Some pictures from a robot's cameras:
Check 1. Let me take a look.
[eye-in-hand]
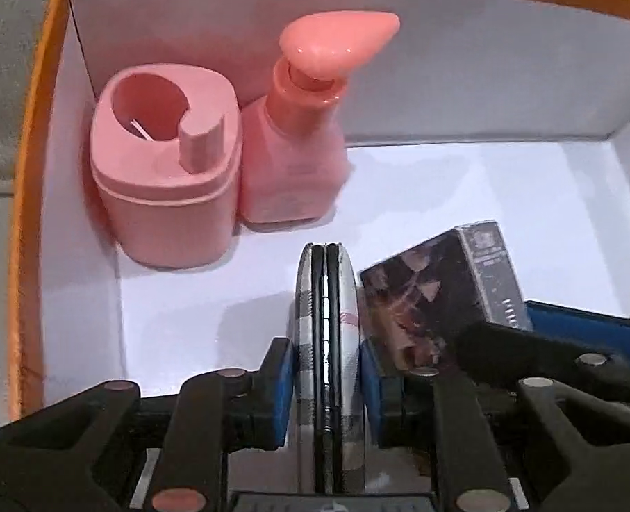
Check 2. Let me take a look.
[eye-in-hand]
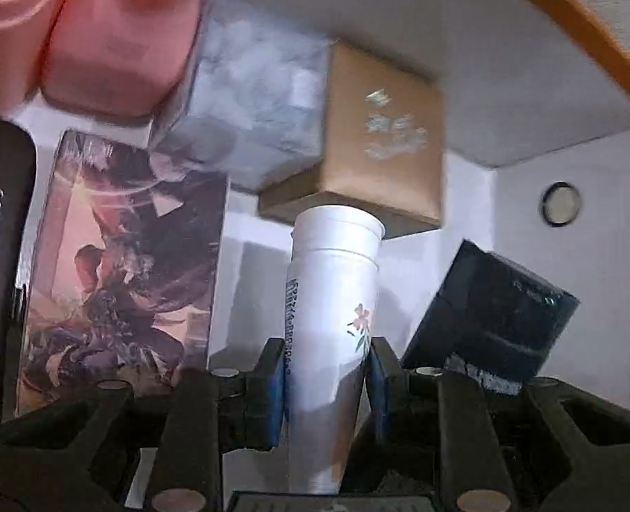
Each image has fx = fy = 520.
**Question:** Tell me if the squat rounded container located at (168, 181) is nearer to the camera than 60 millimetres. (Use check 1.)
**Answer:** no

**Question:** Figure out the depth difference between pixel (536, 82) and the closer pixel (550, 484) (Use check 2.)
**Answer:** 105 millimetres

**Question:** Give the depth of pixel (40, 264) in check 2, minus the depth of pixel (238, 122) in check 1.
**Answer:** -36 millimetres

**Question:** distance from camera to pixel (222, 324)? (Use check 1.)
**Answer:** 200 millimetres

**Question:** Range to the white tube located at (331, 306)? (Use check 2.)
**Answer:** 136 millimetres

